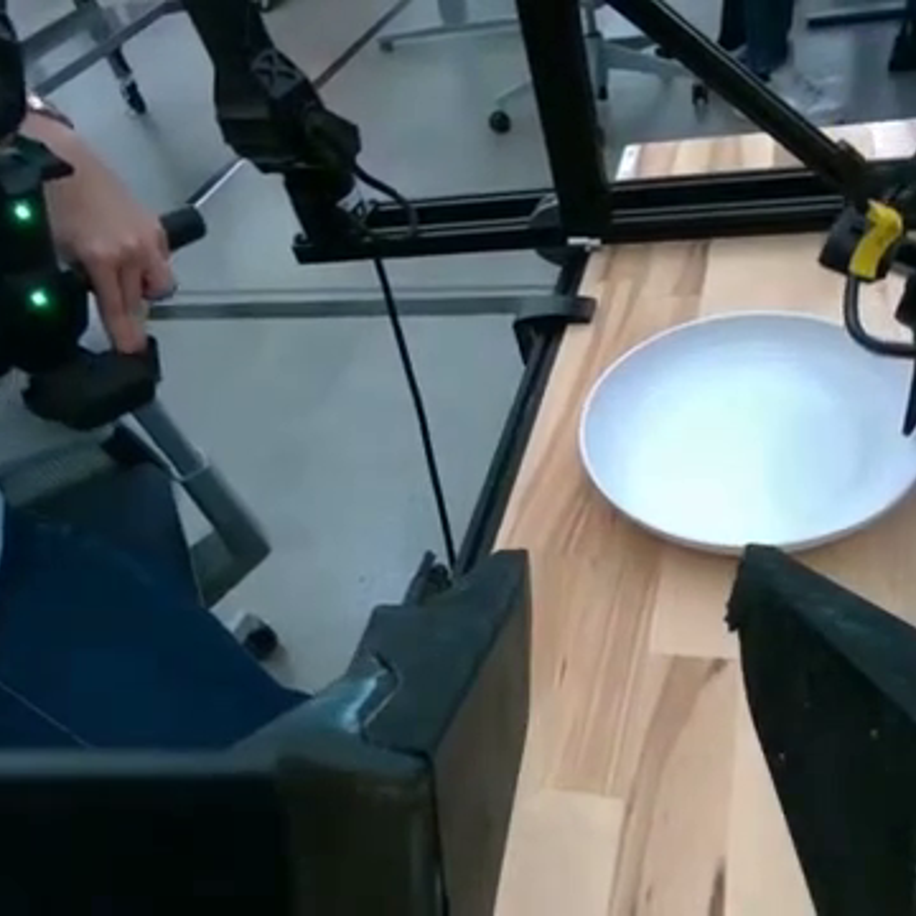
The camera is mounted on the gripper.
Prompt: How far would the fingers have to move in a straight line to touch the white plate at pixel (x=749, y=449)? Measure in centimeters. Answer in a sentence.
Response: The straight-line distance between the gripper tips and the white plate at pixel (x=749, y=449) is 38.1 centimeters.

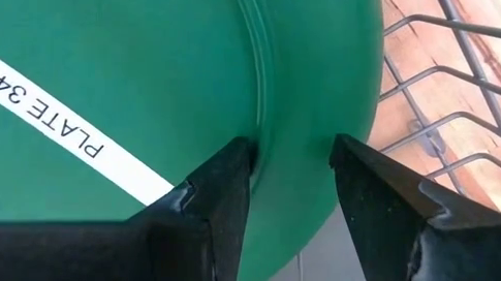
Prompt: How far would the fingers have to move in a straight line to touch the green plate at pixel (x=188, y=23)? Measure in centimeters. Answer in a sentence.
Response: The straight-line distance between the gripper tips and the green plate at pixel (x=188, y=23) is 5.4 centimeters.

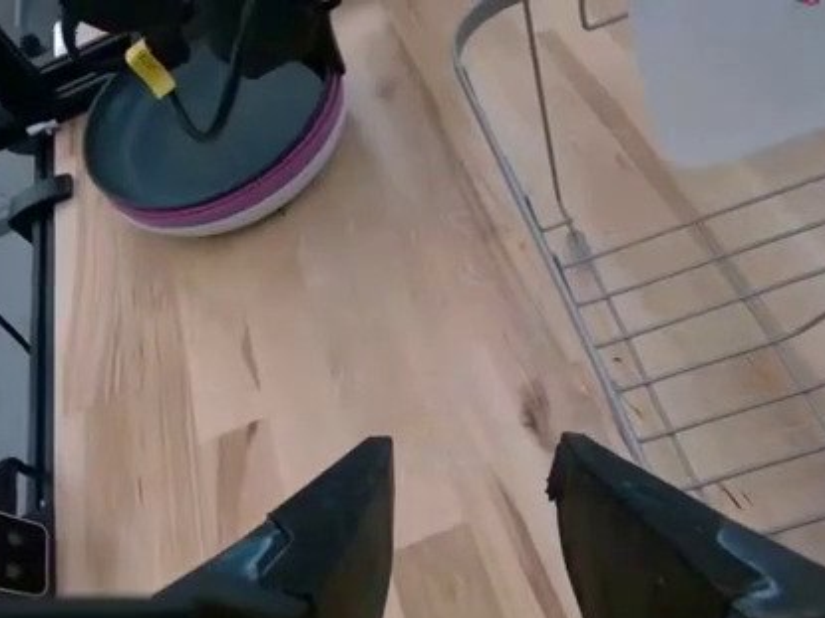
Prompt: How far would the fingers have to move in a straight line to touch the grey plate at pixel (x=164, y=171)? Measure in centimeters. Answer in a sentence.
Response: The straight-line distance between the gripper tips and the grey plate at pixel (x=164, y=171) is 43.4 centimeters.

